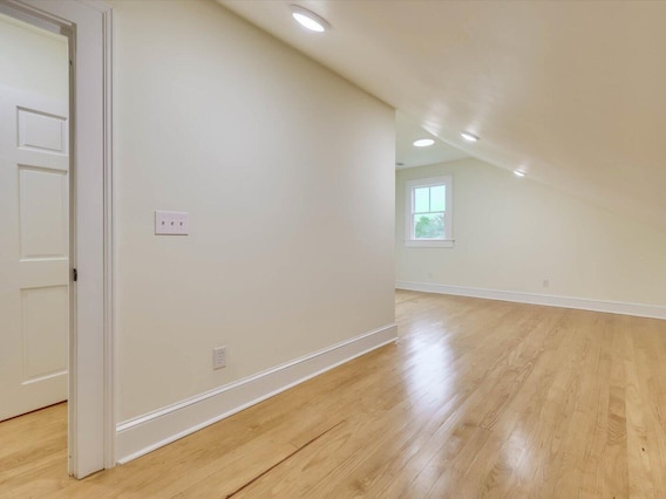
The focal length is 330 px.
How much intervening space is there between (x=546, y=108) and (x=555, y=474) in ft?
4.94

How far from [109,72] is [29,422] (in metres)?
1.89

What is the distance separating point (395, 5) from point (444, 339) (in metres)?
2.88

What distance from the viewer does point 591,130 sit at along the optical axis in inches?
51.2

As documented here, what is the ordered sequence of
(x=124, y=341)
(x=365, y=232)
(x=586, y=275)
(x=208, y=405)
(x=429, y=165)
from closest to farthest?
(x=124, y=341) → (x=208, y=405) → (x=365, y=232) → (x=586, y=275) → (x=429, y=165)

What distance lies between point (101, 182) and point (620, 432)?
2720mm

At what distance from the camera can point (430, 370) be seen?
2.46m

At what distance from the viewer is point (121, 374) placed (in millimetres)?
1456

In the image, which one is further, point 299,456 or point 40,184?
point 40,184

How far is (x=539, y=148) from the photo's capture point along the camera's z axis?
2.08m

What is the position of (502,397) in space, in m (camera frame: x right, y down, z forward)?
(1.05, 0.92, 2.02)

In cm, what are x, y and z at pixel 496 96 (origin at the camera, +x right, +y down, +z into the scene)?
(73, -68, 145)

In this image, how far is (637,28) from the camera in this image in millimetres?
630

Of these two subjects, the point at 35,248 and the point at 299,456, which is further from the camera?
the point at 35,248

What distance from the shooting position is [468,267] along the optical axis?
5.67 m

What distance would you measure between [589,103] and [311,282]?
1782 millimetres

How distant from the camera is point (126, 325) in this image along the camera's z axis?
4.82ft

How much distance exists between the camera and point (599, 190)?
8.78 feet

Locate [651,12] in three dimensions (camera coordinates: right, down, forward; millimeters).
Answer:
(563, -419, 570)

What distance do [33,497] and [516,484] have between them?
6.11 ft

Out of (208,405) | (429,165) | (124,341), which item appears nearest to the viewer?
(124,341)

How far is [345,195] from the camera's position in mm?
2628
